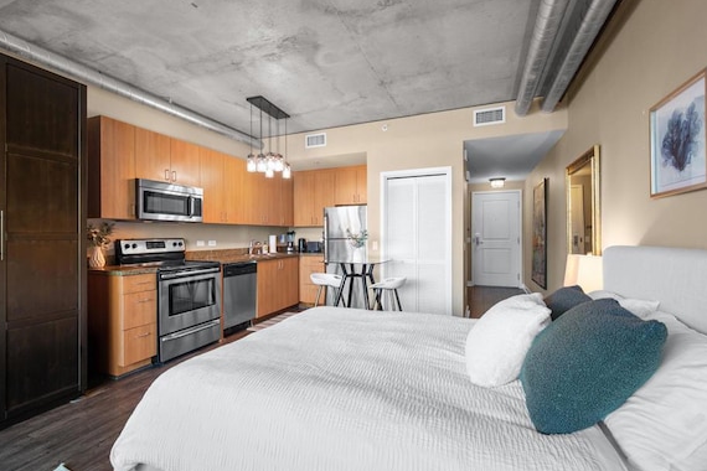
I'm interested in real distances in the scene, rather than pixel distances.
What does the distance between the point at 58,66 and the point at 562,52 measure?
4148 millimetres

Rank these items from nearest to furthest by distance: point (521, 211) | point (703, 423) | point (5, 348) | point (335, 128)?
1. point (703, 423)
2. point (5, 348)
3. point (335, 128)
4. point (521, 211)

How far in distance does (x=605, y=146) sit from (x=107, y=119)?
4.15m

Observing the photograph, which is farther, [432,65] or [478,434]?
[432,65]

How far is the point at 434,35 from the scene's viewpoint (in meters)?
2.59

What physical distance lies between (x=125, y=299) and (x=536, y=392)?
10.1 feet

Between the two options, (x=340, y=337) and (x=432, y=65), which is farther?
(x=432, y=65)

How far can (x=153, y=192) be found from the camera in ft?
10.9

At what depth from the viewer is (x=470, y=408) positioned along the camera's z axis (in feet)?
3.60

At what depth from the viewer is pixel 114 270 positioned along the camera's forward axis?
2.82 m

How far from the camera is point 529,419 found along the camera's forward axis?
1038 mm

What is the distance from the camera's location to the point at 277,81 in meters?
3.27

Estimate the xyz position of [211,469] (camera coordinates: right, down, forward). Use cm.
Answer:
(-48, 80, 112)

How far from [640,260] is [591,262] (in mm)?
790

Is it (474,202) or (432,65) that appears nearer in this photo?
(432,65)

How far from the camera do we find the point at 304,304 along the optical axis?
5499 millimetres

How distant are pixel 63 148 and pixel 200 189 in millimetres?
1551

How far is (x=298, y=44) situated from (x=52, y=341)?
2.85 m

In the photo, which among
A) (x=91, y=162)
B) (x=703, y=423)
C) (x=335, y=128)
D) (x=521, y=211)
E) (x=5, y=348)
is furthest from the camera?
(x=521, y=211)

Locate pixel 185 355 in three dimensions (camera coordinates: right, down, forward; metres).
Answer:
(-1.72, 1.22, 3.36)

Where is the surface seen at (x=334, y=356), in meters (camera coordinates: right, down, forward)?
(-0.09, 0.56, 1.53)

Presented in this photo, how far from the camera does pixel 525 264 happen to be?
692 centimetres

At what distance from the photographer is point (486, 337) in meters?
1.33
